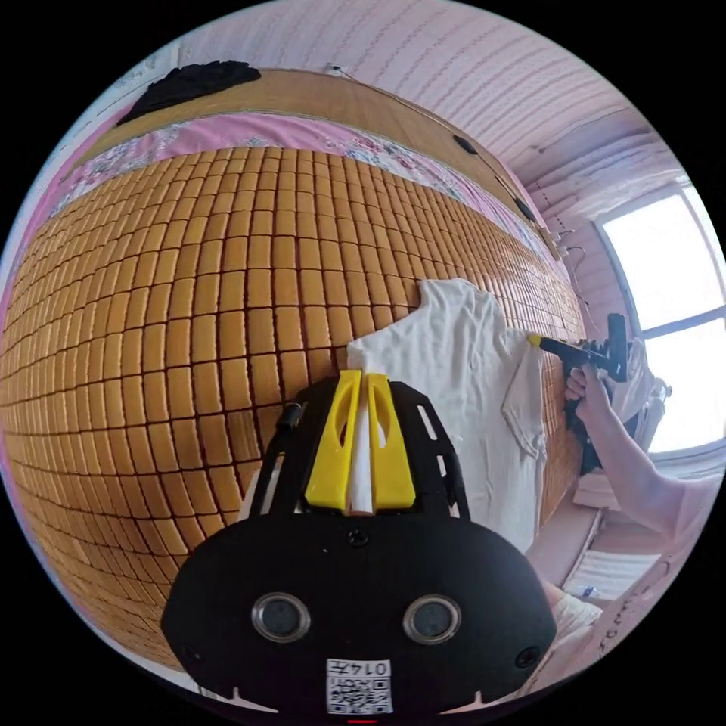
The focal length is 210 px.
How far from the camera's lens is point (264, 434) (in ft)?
0.547

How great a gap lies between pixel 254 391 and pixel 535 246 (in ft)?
3.383

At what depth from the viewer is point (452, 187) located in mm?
386

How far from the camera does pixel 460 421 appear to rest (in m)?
0.266

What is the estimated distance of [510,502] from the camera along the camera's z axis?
1.011ft

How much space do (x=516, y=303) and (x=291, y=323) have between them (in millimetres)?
468

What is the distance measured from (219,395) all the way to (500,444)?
39.0 cm

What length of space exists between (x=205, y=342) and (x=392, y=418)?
0.173 meters

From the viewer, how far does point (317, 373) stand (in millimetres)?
195

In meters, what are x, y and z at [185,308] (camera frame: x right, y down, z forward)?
(-0.167, -0.057, 0.149)

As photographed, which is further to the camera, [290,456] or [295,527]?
[290,456]

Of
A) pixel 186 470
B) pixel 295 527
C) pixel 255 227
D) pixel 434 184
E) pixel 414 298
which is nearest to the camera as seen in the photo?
pixel 295 527

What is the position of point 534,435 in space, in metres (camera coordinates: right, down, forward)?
(0.357, 0.139, 0.361)

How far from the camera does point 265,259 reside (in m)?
0.186

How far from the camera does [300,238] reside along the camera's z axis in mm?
205

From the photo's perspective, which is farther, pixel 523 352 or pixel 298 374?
pixel 523 352

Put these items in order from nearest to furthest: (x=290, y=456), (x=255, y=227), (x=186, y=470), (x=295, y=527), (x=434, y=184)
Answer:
1. (x=295, y=527)
2. (x=290, y=456)
3. (x=186, y=470)
4. (x=255, y=227)
5. (x=434, y=184)

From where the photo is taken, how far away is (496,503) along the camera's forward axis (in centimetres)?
28.8

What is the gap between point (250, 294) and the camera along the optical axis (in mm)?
176

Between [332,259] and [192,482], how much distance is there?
0.861 feet

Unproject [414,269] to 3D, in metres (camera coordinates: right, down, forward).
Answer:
(0.065, -0.138, 0.270)

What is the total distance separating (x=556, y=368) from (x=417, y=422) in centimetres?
67.5

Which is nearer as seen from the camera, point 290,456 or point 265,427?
point 290,456
